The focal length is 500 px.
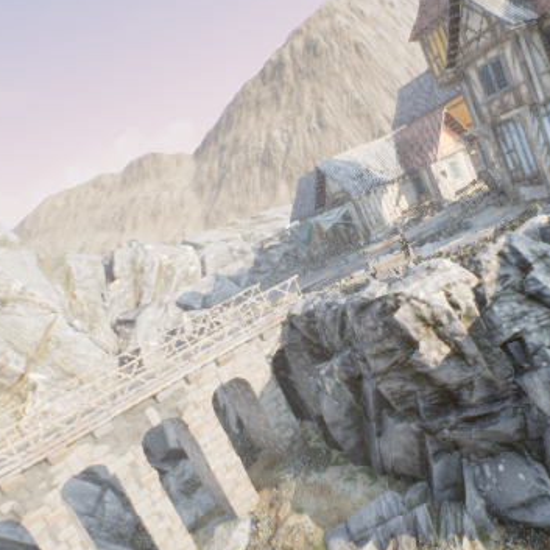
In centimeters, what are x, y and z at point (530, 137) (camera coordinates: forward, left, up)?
(2004, -1092, 584)

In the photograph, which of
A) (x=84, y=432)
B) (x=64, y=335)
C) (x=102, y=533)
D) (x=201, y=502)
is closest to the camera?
(x=84, y=432)

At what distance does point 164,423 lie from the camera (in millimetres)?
32807

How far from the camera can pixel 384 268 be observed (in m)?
17.9

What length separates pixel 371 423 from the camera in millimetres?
18431

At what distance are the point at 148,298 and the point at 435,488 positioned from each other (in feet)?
93.6

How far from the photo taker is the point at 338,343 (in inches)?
762

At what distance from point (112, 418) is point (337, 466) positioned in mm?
9019

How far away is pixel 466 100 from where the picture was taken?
26.7 metres

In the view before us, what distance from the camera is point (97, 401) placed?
22416 mm

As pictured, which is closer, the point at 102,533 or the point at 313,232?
the point at 102,533

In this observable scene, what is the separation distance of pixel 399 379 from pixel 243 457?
12132mm

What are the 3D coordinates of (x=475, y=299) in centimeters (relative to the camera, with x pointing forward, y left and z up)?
(1506, -643, -80)

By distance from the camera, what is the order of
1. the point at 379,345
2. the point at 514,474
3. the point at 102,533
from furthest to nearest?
the point at 102,533 > the point at 379,345 > the point at 514,474

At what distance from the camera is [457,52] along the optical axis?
22528 millimetres

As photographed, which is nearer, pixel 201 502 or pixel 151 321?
pixel 201 502

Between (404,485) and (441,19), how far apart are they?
22.4 m

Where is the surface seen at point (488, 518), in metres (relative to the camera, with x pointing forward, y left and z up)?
(14.50, -6.68, -7.61)

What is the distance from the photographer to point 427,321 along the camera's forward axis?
1534 centimetres

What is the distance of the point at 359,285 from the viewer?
65.6 feet

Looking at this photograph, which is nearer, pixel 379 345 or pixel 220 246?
pixel 379 345

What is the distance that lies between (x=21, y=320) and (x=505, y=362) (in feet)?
103

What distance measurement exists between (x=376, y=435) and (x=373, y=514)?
2.79 metres
